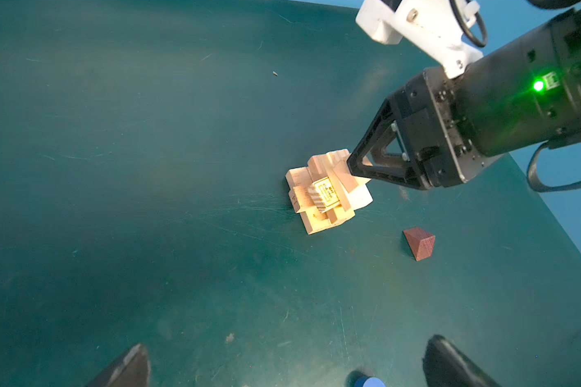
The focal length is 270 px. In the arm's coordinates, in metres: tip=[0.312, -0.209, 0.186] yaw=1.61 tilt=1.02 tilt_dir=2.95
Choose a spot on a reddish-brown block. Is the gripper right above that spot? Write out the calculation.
Reddish-brown block: pixel (420, 240)
Going straight down, the gripper lands at: (211, 360)
Gap right in the picture ≈ 0.244 m
Gap up in the picture ≈ 0.121 m
Picture right, in the arm's axes = (cos(yaw), sin(yaw)) = (cos(1.61), sin(1.61)) = (-0.039, 0.999)
Picture up, in the arm's axes = (-sin(yaw), cos(yaw)) = (-0.999, -0.039)
Move = gap right × picture right + gap up × picture up = 0.244 × (-0.039, 0.999) + 0.121 × (-0.999, -0.039) = (-0.130, 0.239) m
Target = tip + move = (0.312, -0.209) + (-0.130, 0.239) = (0.182, 0.030) m
Length of the move = √((-0.130)² + 0.239²) = 0.272 m
Lined up (within 0.02 m)? 0.272 ≥ 0.02, so no
